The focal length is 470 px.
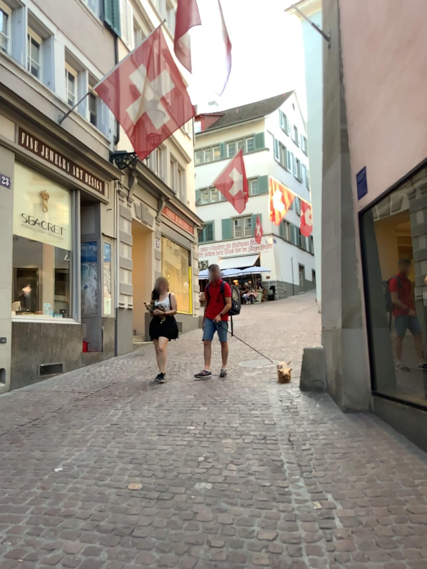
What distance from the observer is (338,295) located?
15.8 feet

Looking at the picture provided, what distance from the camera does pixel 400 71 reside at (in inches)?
145

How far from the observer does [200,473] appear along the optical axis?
3205 millimetres

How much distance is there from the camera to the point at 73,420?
14.8 feet

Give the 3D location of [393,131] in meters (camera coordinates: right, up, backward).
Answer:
(1.48, 1.20, -3.85)

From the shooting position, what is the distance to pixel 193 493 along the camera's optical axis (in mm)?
2902

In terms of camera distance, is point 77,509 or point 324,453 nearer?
point 77,509

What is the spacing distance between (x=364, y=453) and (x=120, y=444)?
1.90 metres

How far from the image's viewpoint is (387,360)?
4629 mm

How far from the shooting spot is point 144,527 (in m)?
2.51

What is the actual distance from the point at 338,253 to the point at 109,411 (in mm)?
2864

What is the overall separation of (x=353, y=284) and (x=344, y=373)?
911mm

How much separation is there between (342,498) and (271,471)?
22.1 inches

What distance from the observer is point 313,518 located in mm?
2596

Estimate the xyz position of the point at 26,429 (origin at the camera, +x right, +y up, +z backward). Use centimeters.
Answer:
(-170, -138, -430)

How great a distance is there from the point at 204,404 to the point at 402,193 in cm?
285

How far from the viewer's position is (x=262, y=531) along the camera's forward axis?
2477 millimetres

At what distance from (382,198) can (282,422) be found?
87.4 inches

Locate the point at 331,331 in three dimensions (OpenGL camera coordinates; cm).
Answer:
(124, -55, -493)
